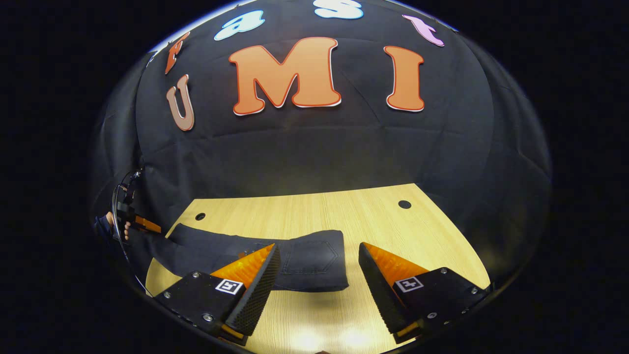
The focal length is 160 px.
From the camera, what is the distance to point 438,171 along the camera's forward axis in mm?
583

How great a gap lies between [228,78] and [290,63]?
0.219 metres

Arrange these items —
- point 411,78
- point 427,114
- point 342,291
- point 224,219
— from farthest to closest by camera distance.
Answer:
point 224,219
point 427,114
point 411,78
point 342,291

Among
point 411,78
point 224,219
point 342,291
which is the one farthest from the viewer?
point 224,219

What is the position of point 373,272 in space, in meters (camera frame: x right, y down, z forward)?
(0.045, 0.080, 0.097)

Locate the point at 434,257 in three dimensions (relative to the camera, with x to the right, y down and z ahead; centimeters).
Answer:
(34.5, 24.9, 30.2)

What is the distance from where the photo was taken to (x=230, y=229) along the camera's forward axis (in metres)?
0.477

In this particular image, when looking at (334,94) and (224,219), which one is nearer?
(334,94)

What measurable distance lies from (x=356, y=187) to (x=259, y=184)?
15.92 inches

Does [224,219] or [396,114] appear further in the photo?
[224,219]

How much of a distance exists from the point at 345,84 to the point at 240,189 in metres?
0.620

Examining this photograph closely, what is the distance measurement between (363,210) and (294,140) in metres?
0.365

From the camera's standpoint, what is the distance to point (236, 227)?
487 millimetres

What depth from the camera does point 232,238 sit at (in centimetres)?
42.8

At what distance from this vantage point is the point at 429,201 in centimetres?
53.5

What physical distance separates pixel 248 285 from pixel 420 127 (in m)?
0.660

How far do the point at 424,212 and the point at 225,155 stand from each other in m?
0.813

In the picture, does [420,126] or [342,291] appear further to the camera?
[420,126]

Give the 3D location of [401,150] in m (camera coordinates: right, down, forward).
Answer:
(0.332, -0.134, 0.528)

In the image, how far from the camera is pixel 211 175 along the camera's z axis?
59.9cm

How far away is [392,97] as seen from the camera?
0.396 metres

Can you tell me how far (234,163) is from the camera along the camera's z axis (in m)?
0.563

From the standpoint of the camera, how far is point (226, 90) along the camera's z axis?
0.383 metres
